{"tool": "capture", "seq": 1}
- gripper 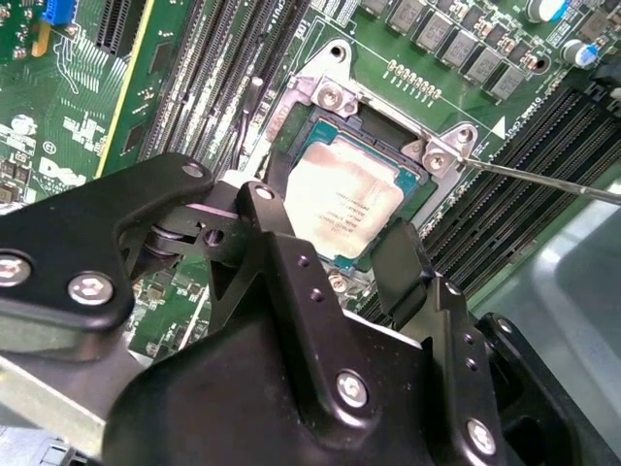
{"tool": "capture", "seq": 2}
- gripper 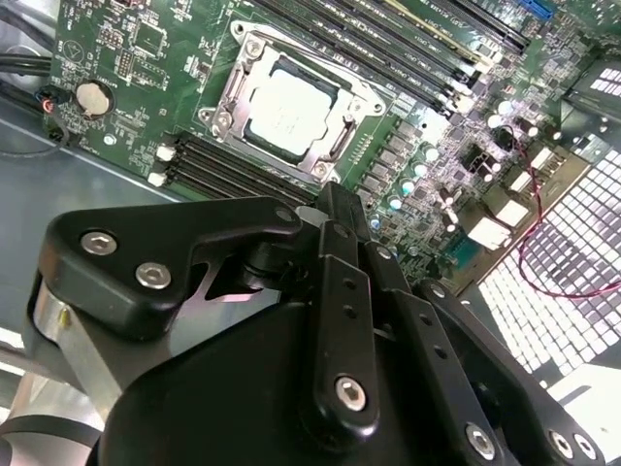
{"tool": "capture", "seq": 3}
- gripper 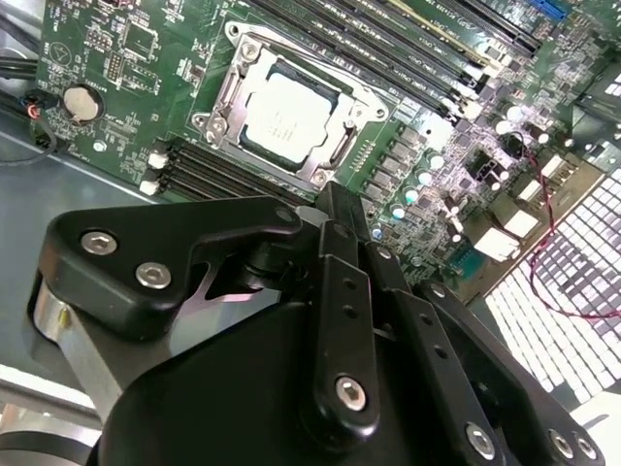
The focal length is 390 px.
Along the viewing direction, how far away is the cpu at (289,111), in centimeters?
Approximately 22.2 cm.
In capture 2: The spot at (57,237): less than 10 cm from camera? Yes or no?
Yes.
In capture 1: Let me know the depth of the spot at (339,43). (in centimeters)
Approximately 12.8 cm.
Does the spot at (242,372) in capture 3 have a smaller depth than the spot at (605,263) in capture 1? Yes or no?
Yes.
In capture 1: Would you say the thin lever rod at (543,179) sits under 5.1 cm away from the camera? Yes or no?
No.
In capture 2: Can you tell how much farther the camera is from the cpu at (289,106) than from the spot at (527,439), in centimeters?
Approximately 15.5 cm.
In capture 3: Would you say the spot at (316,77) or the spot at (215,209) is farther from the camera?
The spot at (316,77).
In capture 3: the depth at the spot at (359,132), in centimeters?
Approximately 22.9 cm.
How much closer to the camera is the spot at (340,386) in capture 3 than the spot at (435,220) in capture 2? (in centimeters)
21.6 cm.
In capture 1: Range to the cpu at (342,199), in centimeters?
Approximately 15.1 cm.
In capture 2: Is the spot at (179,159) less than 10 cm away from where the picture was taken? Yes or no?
No.
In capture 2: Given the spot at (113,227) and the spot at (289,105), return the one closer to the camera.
The spot at (113,227).
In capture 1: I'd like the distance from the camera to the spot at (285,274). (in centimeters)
Approximately 7.8 cm.
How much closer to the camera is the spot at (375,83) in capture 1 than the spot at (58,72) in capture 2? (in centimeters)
10.1 cm.
